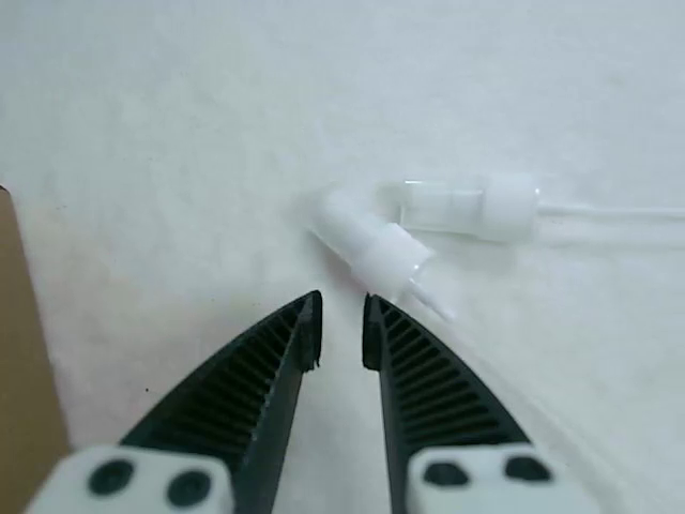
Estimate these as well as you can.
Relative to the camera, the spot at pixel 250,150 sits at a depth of 7.4 inches.
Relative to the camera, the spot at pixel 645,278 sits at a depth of 6.3 inches.
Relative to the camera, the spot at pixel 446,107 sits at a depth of 7.3 inches.
